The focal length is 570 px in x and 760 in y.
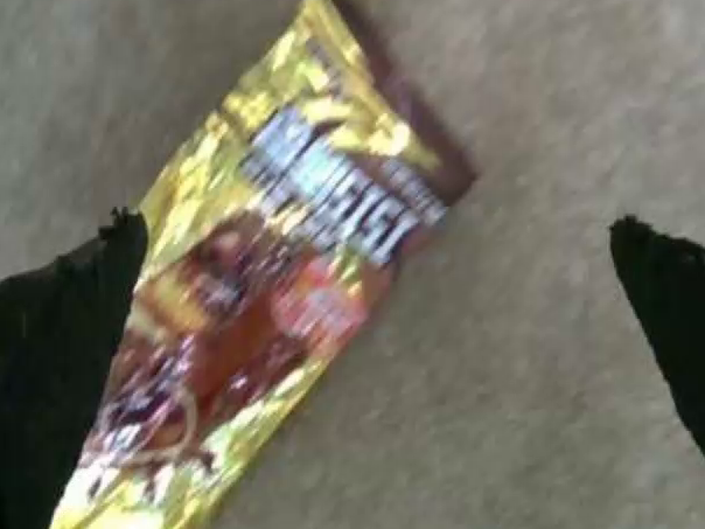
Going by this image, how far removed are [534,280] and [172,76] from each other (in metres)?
0.134

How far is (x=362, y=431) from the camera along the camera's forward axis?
0.182 m

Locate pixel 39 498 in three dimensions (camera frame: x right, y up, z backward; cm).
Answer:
(-4.7, -2.6, -8.4)

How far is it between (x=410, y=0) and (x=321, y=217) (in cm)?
7.1

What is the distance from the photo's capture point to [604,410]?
186 millimetres

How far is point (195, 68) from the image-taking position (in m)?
0.194

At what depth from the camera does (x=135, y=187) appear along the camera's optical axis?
18.8cm

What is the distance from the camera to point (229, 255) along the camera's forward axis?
0.580 ft

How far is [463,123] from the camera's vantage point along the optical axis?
0.196 m

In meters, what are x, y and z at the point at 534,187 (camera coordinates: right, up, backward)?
(0.062, 0.020, -0.195)

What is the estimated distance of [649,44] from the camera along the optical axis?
203 mm

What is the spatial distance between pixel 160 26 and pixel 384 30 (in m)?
0.079

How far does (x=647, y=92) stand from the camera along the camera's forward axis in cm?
20.1

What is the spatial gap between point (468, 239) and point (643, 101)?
0.074 meters

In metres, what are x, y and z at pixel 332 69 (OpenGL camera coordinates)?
(-0.007, 0.048, -0.184)

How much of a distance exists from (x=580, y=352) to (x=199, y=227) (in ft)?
0.417

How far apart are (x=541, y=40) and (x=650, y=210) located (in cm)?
5.8

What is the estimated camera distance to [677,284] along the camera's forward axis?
0.345 feet
